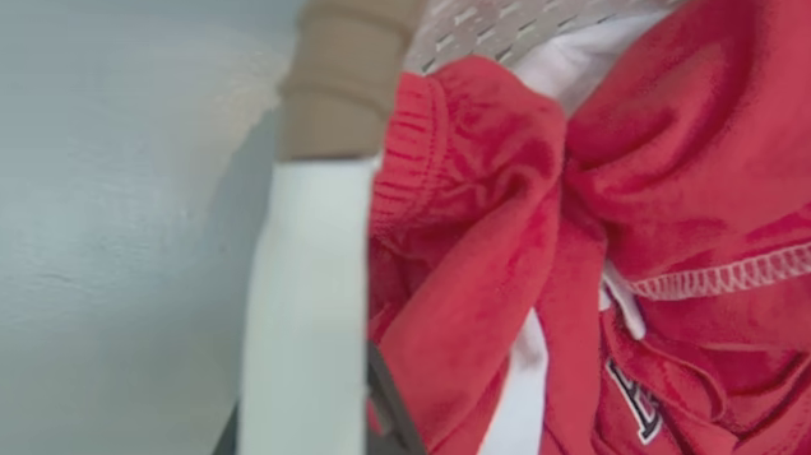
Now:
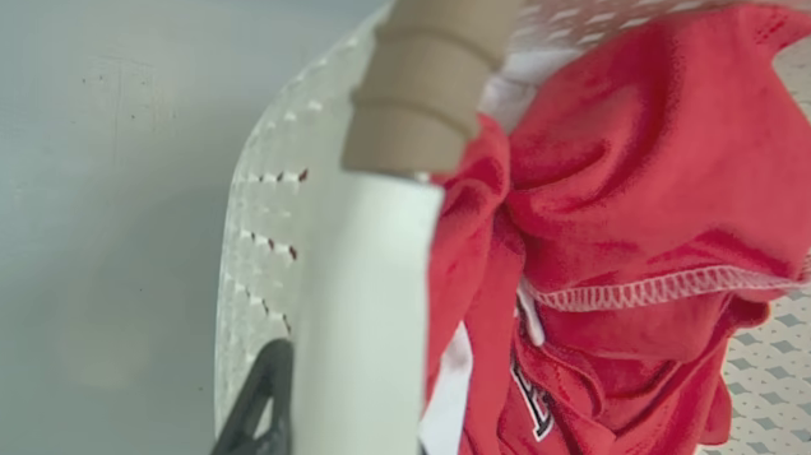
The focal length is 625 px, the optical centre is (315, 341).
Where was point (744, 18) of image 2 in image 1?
moved
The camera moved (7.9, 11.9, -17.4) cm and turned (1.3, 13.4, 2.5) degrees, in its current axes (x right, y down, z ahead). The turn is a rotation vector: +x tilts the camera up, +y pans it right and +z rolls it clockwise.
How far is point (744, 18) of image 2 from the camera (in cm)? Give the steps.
Match in image 1: it moved, so can't triangulate
Depth ≈ 15.4 cm
